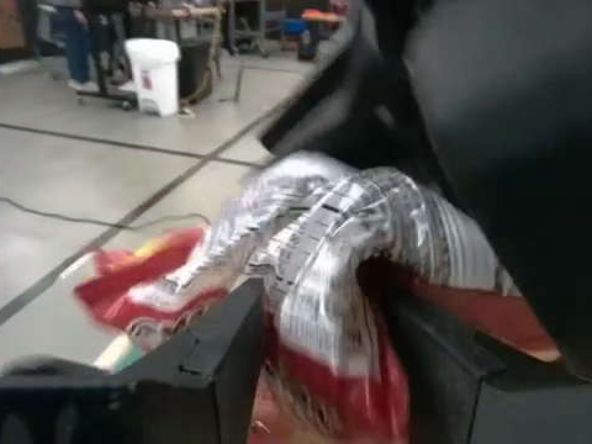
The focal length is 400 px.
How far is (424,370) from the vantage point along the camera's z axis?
0.08 m

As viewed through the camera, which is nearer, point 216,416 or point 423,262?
point 216,416

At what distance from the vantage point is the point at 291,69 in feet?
16.97

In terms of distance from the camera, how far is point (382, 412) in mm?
87

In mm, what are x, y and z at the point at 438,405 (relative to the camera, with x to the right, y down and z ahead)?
(25, 33, 71)

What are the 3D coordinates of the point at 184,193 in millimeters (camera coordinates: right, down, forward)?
(-648, -168, 2296)

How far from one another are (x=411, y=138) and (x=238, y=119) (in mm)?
3622

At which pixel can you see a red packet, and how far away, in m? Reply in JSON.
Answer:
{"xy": [324, 382], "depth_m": 0.089}

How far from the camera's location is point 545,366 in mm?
62

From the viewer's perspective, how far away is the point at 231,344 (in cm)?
6.8

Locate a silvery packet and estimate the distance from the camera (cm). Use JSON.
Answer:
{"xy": [336, 241], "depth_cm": 9.3}

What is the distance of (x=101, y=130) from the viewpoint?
3121mm

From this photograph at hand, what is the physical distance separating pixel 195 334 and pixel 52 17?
4.66 m

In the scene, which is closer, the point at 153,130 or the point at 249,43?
the point at 153,130

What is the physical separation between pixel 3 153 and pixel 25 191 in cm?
70.2

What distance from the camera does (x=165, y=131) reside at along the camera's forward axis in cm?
317.7

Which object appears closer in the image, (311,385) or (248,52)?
(311,385)

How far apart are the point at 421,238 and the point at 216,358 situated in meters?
0.06

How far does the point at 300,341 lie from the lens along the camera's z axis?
0.297 ft
